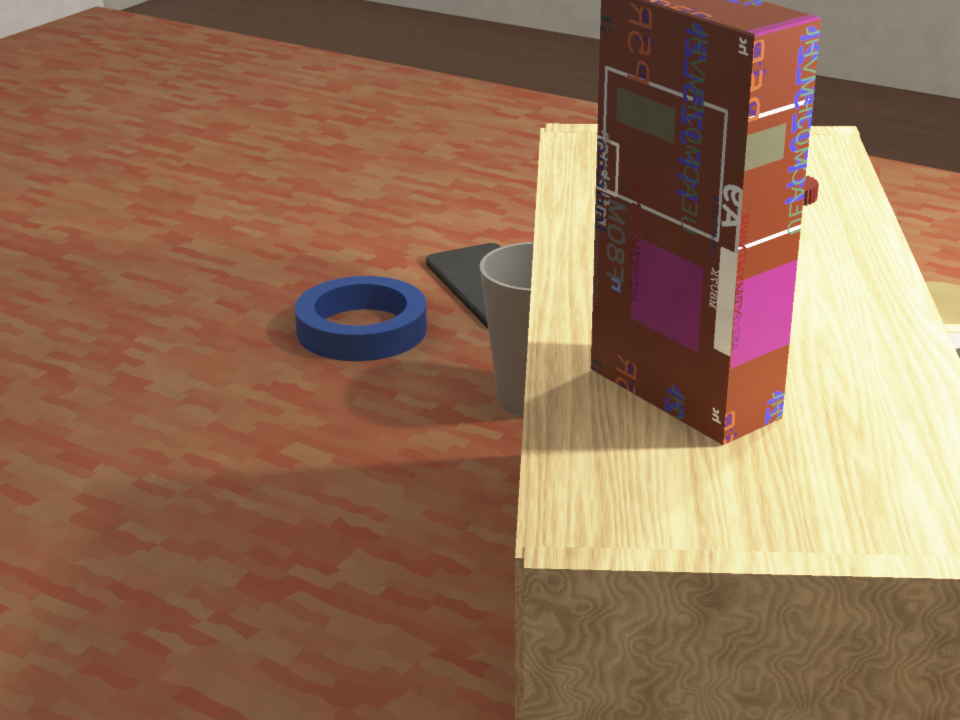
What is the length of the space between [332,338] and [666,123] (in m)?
0.647

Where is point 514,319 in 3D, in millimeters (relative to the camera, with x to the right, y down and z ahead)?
(25, -29, 1115)

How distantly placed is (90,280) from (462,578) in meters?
0.553

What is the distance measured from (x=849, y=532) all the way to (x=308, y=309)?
73.5 centimetres

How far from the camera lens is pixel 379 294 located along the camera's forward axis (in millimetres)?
1310

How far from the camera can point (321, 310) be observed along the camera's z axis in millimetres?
1296

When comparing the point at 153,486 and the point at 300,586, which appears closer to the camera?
the point at 300,586

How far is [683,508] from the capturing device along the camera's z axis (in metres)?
0.612

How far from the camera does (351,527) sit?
3.401ft

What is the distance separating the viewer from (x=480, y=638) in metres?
0.933

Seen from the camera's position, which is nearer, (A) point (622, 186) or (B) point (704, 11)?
(B) point (704, 11)

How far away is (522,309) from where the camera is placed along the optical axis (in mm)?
1107

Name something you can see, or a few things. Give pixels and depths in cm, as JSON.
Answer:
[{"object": "box", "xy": [701, 204], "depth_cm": 61.8}]

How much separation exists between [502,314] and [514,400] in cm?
7.4

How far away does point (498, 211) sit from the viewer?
1.502 meters

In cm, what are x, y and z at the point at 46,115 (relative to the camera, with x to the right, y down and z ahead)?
(-48.8, -27.5, 175.5)

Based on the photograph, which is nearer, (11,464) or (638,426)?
(638,426)

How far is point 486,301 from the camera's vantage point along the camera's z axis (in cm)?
113.2
